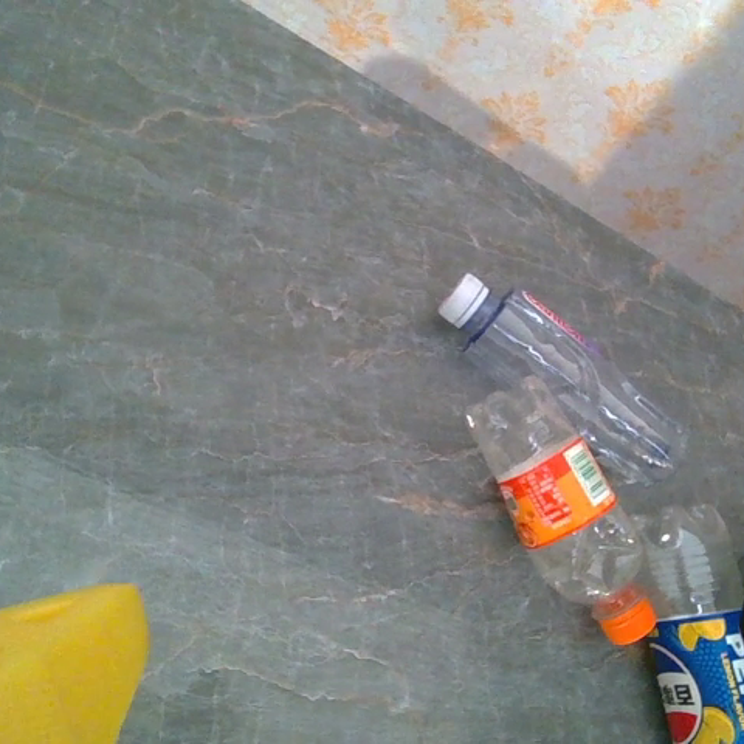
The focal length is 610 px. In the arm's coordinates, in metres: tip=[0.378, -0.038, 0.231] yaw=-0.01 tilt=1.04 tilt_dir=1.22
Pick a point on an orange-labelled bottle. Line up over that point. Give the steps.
Orange-labelled bottle: at (557, 493)
Where the gripper would land: (200, 666)
Error right in the picture: about 0.159 m
Error up in the picture: about 0.086 m
Picture right, in the arm's axes = (cos(yaw), sin(yaw)) = (cos(-0.01), sin(-0.01)) = (1.000, -0.010)
Picture up, in the arm's axes = (-sin(yaw), cos(yaw)) = (0.010, 1.000)
Move = error right * picture right + error up * picture up = 0.159 * (1.000, -0.010) + 0.086 * (0.010, 1.000) = (0.160, 0.084) m
Goal = tip + move = (0.378, -0.038) + (0.160, 0.084) = (0.538, 0.046) m
Distance to move = sqrt(0.160^2 + 0.084^2) = 0.181 m
Lined up before the move (within 0.02 m)? 0.181 >= 0.02, so no
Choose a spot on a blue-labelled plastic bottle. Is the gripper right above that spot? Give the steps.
Blue-labelled plastic bottle: at (709, 675)
Where the gripper would land: (200, 666)
Error right in the picture: about 0.254 m
Error up in the picture: about 0.000 m
Picture right, in the arm's axes = (cos(yaw), sin(yaw)) = (cos(-0.01), sin(-0.01)) = (1.000, -0.010)
Picture up, in the arm's axes = (-sin(yaw), cos(yaw)) = (0.010, 1.000)
Move = error right * picture right + error up * picture up = 0.254 * (1.000, -0.010) + 0.000 * (0.010, 1.000) = (0.254, -0.003) m
Goal = tip + move = (0.378, -0.038) + (0.254, -0.003) = (0.632, -0.041) m
Distance to move = sqrt(0.254^2 + (-0.003)^2) = 0.254 m
Lined up (within 0.02 m)? 0.254 >= 0.02, so no
